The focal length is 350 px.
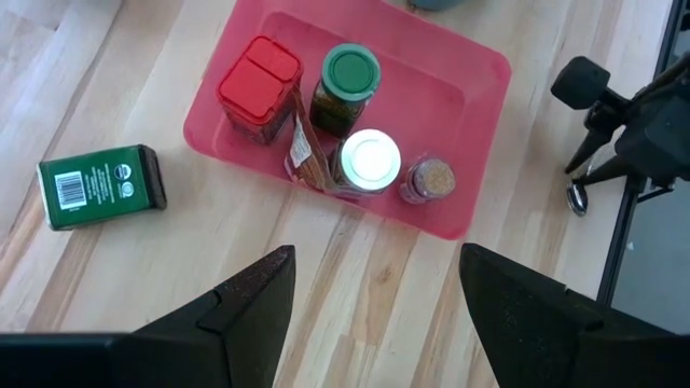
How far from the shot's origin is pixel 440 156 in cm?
37.9

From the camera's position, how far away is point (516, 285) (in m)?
0.077

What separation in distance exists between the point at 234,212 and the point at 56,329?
0.591 ft

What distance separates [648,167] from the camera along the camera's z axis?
29.8 cm

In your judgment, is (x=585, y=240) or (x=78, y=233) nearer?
(x=78, y=233)

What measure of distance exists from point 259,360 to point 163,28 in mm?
367

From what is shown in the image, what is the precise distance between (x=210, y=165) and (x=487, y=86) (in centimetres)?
28.8

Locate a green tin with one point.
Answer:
(102, 188)

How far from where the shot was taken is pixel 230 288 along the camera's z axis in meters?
0.075

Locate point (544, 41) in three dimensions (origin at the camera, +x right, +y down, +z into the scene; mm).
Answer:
(238, -189, 418)

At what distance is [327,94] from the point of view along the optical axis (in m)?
0.262

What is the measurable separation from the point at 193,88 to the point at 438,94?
0.254 m

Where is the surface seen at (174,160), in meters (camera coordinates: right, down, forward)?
(-0.165, -0.035, 0.329)

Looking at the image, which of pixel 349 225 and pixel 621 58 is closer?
pixel 349 225

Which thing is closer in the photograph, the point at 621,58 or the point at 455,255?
the point at 455,255

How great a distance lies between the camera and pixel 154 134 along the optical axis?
1.076ft

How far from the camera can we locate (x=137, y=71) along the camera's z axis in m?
0.329

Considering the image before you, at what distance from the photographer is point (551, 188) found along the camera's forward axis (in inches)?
15.88
